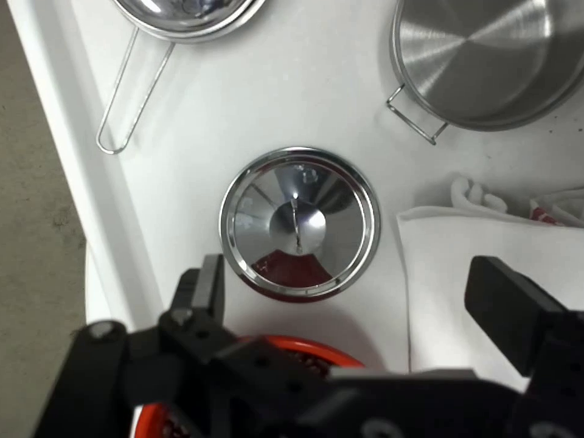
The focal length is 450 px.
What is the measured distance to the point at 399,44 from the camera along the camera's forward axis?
0.236m

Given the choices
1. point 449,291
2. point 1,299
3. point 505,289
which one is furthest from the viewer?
point 1,299

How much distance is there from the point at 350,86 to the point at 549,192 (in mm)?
133

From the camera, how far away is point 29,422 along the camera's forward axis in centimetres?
120.3

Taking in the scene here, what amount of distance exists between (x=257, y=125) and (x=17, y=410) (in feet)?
4.330

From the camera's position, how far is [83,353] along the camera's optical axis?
0.096 metres

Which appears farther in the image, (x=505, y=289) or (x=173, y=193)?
(x=173, y=193)

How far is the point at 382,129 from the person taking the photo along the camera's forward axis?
0.272 meters

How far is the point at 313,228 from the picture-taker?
0.917 ft

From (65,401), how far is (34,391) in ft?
4.435

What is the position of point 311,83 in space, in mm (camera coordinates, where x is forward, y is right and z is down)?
(268, 11, -81)

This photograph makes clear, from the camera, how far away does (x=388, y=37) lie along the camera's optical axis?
262mm

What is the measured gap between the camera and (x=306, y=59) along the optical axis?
10.45 inches

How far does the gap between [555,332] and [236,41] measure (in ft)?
0.732

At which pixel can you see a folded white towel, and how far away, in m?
[545, 261], 0.218 m

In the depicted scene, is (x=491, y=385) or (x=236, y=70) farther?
(x=236, y=70)

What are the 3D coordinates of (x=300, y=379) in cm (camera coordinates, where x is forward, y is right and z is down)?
(8.7, 0.2, 3.1)

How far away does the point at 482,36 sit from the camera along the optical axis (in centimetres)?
24.8
